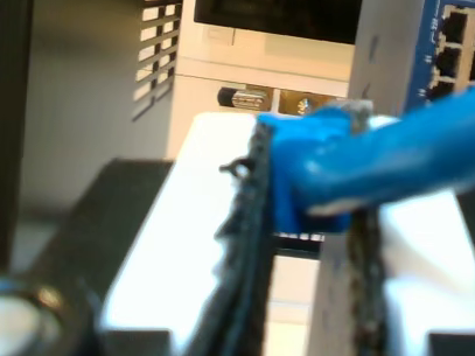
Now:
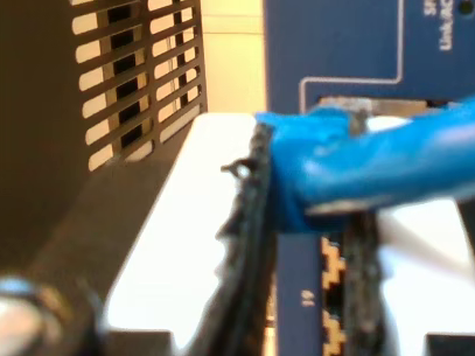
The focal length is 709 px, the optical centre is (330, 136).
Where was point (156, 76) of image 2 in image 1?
[160, 55]
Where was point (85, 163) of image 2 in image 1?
[130, 102]
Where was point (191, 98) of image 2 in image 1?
[167, 81]
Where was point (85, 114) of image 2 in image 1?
[135, 66]
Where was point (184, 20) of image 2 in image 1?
[172, 19]
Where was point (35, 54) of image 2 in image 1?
[127, 12]
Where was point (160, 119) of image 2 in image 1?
[156, 89]
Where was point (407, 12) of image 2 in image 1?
out of view
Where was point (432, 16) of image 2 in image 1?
out of view
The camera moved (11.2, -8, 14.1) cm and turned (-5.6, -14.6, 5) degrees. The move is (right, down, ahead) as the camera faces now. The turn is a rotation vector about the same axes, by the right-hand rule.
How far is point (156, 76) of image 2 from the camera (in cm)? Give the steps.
Match in image 1: (160, 55)
Lens distortion: small
Corrected for the turn = (160, 55) rotated by (5.6, 14.6, -5) degrees = (333, -6)
Shift in x = 333 − 156 = 177 px
Pixels from centre = 333 − 330 = 3 px
Depth = (focal length × move right − pixels from centre × move ahead) ÷ shift = (709 × 11.2 − 3 × 14.1) ÷ 177 = (7940.8 − 42.3) ÷ 177 = 7898.5 ÷ 177 = 44.6 cm
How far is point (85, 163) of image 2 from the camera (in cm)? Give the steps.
Match in image 1: (130, 102)
Lens distortion: small
Corrected for the turn = (130, 102) rotated by (5.6, 14.6, -5) degrees = (310, 44)
Shift in x = 310 − 85 = 225 px
Pixels from centre = 310 − 330 = -20 px
Depth = (focal length × move right − pixels from centre × move ahead) ÷ shift = (709 × 11.2 − (-20) × 14.1) ÷ 225 = (7940.8 − (-282)) ÷ 225 = 8222.8 ÷ 225 = 36.5 cm
